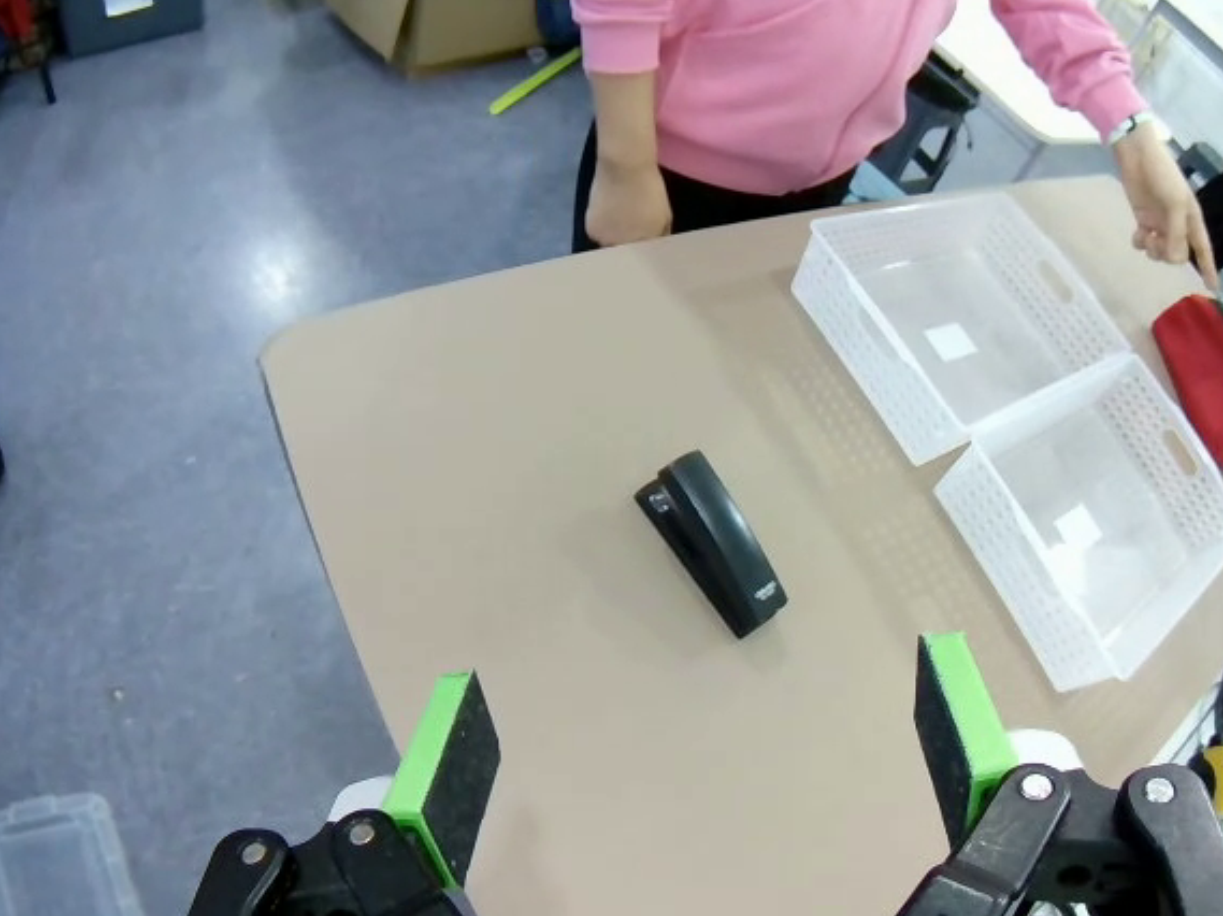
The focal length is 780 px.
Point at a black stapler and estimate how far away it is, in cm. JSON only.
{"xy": [691, 506], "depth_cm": 46.9}
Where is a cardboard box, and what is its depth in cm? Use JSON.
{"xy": [418, 22], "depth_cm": 189.4}
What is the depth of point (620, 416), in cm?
55.1
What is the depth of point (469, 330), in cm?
55.6
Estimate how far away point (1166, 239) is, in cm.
64.7
